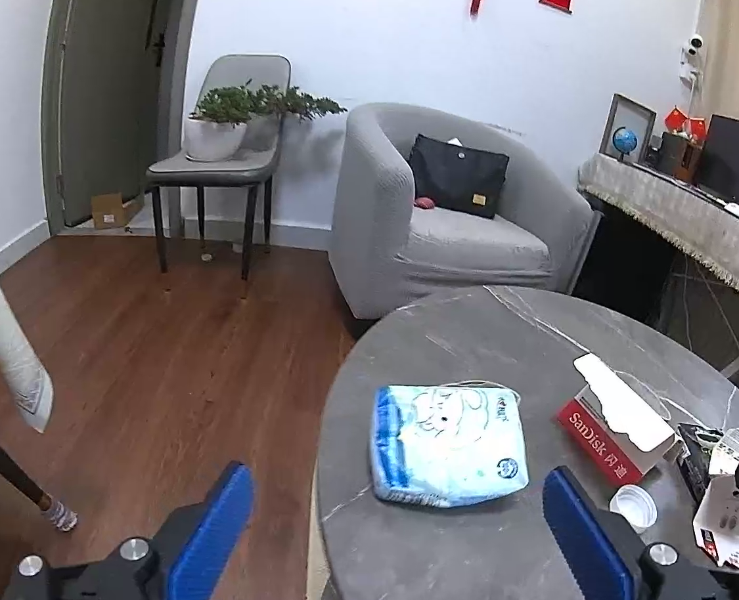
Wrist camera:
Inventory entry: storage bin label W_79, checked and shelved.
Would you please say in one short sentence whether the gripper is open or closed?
The gripper is open.
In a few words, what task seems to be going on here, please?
Reaching for the blue-and-white package
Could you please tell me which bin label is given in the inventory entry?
Bin label W_79
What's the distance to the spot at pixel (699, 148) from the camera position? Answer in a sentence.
The spot at pixel (699, 148) sits about 48.8 inches away.
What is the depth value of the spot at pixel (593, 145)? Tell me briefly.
Maybe 58.2 inches.
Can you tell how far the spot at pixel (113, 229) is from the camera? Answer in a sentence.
That's 69.5 inches.
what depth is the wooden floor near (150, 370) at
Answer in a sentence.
The depth is 37.4 inches.
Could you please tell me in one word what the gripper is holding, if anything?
Nothing
